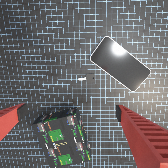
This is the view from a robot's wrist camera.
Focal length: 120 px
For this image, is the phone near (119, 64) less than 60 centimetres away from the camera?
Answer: yes
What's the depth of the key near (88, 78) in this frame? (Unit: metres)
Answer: 0.302 metres
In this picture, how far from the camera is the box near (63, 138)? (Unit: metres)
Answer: 0.303 metres
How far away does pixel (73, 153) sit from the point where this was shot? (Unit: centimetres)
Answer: 31.3 centimetres
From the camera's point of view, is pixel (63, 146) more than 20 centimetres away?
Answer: yes
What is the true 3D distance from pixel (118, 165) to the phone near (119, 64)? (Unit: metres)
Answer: 0.315 metres
